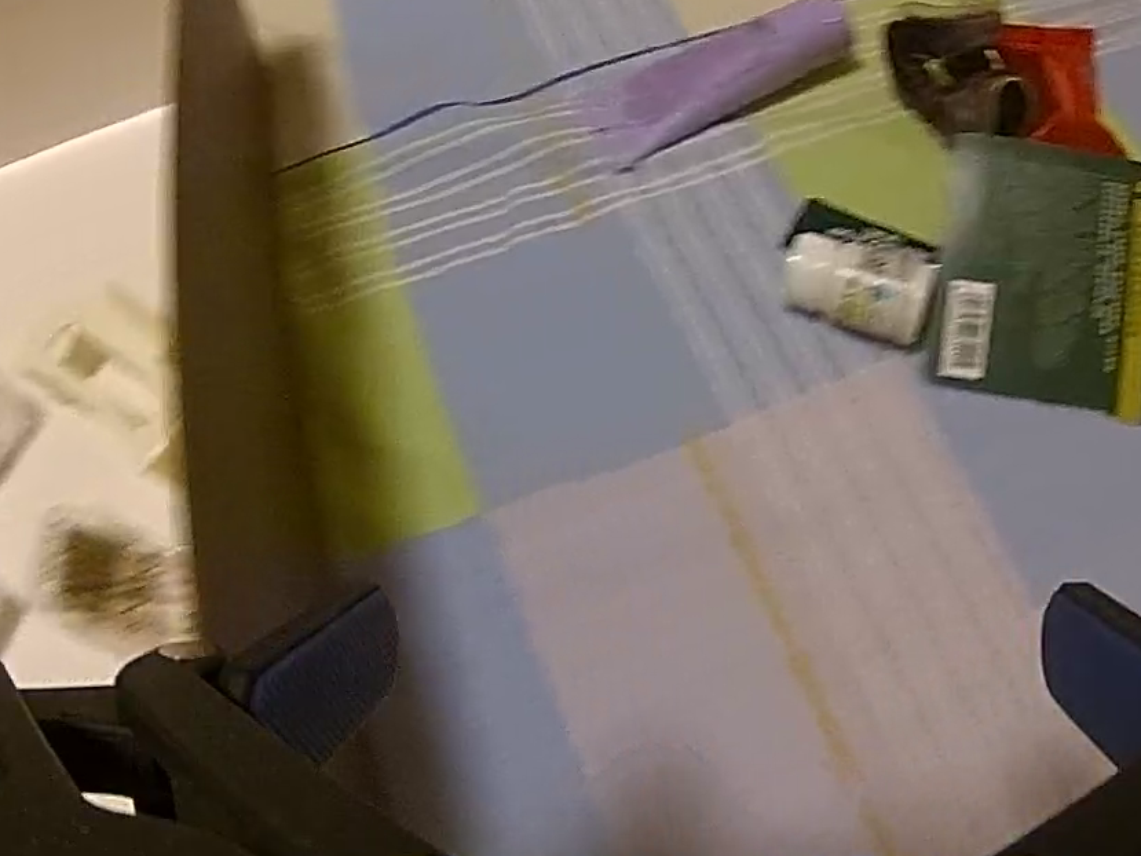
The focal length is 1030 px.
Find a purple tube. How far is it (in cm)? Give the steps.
Location: (715, 76)
Opposite edges: (603, 132), (844, 9)
Apparent size = sqrt((844 - 603)^2 + (132 - 9)^2) = 271 px
Actual size: about 10.7 cm
Distance from the camera = focal length * actual size / apparent size = 1030 * 10.7 / 271 = 40.7 cm
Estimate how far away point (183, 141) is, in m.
0.250
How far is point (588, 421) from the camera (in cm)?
32.7
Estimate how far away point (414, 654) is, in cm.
28.5
